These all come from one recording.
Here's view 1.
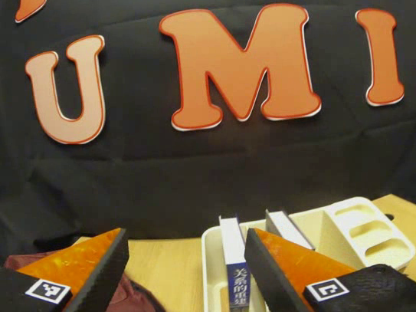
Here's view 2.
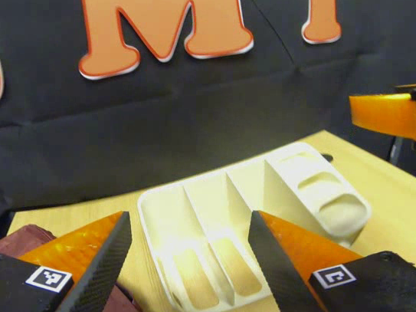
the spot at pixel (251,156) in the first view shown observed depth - 0.643 meters
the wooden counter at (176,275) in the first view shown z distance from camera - 0.580 meters
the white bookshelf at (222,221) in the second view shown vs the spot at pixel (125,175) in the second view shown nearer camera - the white bookshelf at (222,221) in the second view shown
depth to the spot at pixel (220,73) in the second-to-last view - 0.542 meters
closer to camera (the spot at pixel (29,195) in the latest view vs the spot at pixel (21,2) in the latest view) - the spot at pixel (21,2) in the latest view
